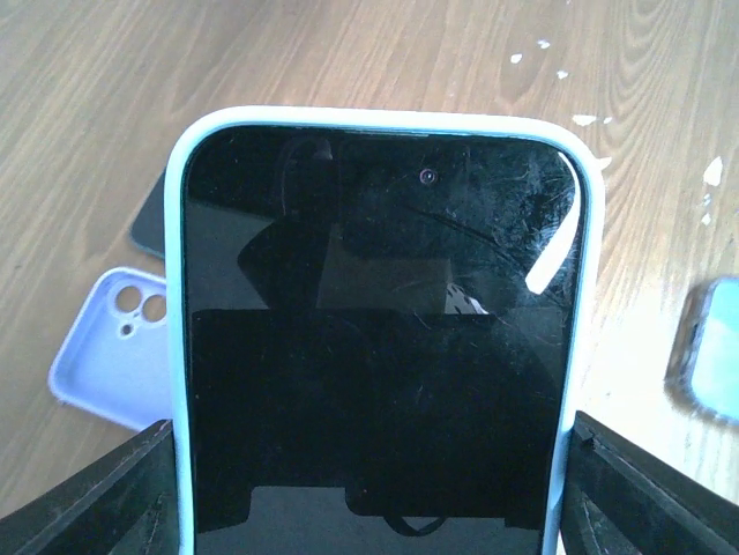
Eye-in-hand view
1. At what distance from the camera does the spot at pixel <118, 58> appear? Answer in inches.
12.4
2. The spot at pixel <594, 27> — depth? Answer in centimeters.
30.2
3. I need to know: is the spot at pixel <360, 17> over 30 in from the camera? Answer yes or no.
No
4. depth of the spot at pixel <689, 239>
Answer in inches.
9.9
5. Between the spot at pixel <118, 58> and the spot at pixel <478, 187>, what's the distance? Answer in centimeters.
33.9
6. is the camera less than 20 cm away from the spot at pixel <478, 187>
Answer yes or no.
Yes
